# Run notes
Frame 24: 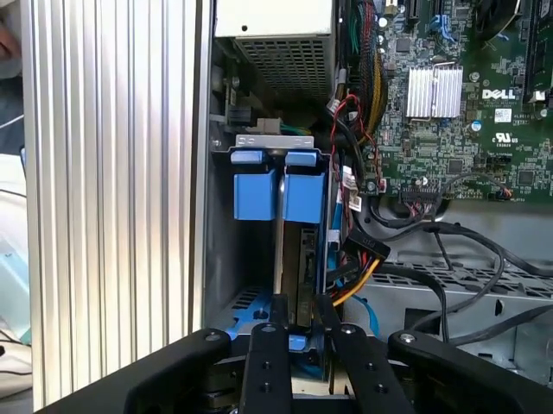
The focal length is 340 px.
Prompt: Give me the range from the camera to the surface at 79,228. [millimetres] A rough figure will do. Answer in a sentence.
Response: The distance from the camera to the surface at 79,228 is 402 millimetres.

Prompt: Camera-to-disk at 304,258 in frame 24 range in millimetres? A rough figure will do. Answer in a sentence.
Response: The disk at 304,258 in frame 24 has a depth from the camera of 197 millimetres.

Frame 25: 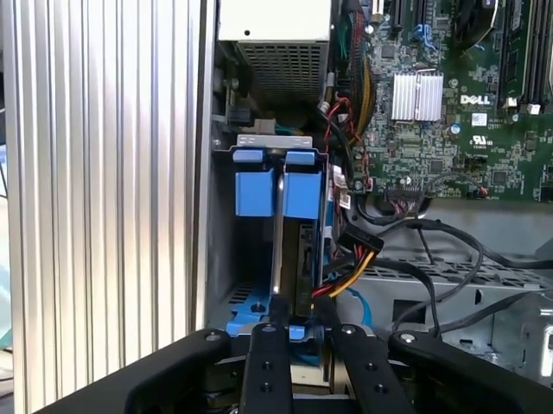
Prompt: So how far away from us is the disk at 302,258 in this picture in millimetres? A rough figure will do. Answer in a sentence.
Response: The camera's distance to the disk at 302,258 comes out to 208 millimetres.

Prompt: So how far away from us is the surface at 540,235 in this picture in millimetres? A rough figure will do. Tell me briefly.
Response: The surface at 540,235 sits 330 millimetres from the camera.

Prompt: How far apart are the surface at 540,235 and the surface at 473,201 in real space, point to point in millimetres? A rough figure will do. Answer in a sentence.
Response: Measured in 3D, the distance from the surface at 540,235 to the surface at 473,201 is 72 millimetres.

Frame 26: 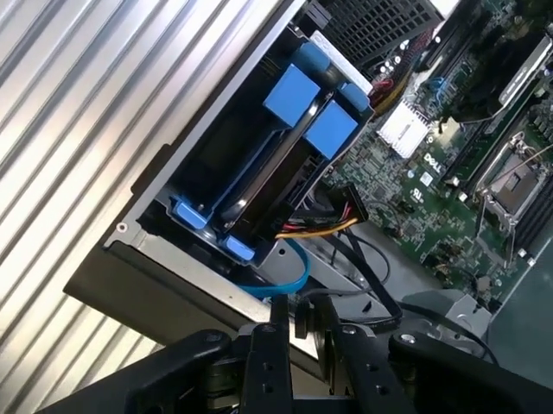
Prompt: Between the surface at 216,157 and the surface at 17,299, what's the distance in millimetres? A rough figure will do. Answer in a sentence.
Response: Measured in 3D, the distance from the surface at 216,157 to the surface at 17,299 is 227 millimetres.

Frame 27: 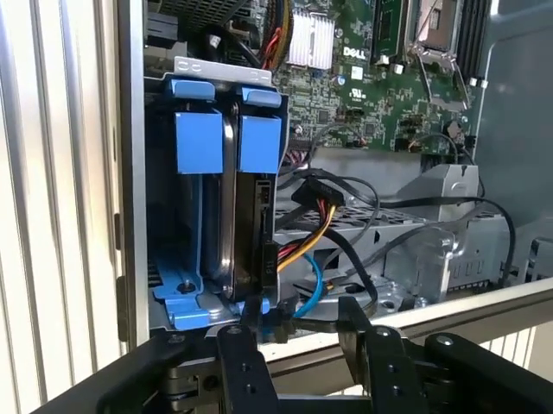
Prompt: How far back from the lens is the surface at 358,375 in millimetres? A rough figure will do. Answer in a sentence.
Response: In camera coordinates, the surface at 358,375 has a depth of 115 millimetres.

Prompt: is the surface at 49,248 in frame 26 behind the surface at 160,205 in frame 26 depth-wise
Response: Yes

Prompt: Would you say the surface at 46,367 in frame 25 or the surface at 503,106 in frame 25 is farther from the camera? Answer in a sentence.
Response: Of the two, the surface at 46,367 in frame 25 and the surface at 503,106 in frame 25, the farther is the surface at 46,367 in frame 25.

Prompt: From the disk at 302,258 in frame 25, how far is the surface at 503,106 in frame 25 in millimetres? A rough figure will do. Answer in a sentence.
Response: The disk at 302,258 in frame 25 and the surface at 503,106 in frame 25 are 246 millimetres apart.

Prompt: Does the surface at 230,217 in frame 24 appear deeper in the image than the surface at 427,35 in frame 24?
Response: No

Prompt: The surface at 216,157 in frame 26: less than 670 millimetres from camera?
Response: Yes

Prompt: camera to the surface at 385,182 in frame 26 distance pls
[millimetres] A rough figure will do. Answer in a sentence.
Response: The camera's distance to the surface at 385,182 in frame 26 comes out to 356 millimetres.

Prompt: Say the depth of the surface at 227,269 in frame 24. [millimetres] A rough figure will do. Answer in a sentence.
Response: The depth of the surface at 227,269 in frame 24 is 250 millimetres.

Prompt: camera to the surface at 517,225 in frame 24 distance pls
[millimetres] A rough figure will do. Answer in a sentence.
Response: The distance between the lens and the surface at 517,225 in frame 24 is 310 millimetres.

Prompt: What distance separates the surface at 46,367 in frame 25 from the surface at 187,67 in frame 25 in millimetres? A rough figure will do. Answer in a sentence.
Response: The direct distance between the surface at 46,367 in frame 25 and the surface at 187,67 in frame 25 works out to 395 millimetres.

